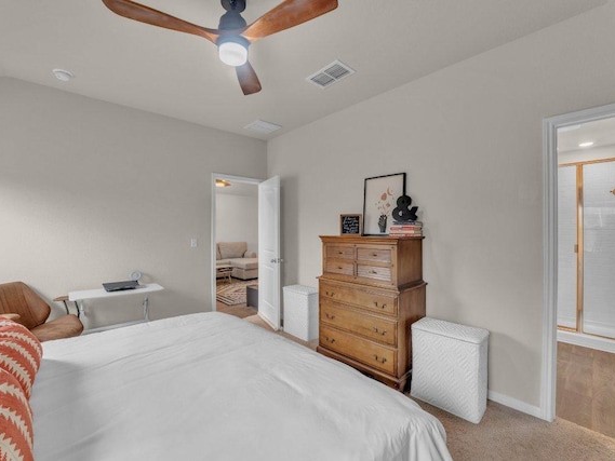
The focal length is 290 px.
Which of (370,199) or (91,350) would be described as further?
(370,199)

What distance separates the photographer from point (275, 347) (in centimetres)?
164

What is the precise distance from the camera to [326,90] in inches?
117

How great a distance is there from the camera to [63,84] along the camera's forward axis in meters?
2.81

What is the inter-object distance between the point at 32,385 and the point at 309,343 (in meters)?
2.73

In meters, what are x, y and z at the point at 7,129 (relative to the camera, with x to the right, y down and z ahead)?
(-2.88, -0.97, 2.69)

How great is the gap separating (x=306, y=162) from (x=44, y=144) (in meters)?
2.87

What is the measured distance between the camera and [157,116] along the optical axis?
3.55 metres

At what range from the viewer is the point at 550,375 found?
2110mm

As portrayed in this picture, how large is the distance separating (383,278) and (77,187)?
3286mm

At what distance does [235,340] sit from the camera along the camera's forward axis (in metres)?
1.72

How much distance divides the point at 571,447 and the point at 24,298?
4.42m

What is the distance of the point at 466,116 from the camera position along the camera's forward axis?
2487 millimetres

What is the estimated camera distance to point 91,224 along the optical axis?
311 centimetres

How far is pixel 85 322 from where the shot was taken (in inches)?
123

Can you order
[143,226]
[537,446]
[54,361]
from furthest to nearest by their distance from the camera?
[143,226] > [537,446] > [54,361]

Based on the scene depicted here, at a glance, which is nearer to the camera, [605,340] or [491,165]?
[491,165]

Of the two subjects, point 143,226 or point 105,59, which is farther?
point 143,226

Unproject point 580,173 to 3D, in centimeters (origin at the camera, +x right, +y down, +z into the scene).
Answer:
(332, -70, 362)

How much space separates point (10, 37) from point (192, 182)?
204cm

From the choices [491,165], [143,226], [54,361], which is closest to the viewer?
[54,361]

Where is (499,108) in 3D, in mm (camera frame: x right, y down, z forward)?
(1509, -960, 2322)

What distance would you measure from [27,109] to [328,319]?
12.0ft
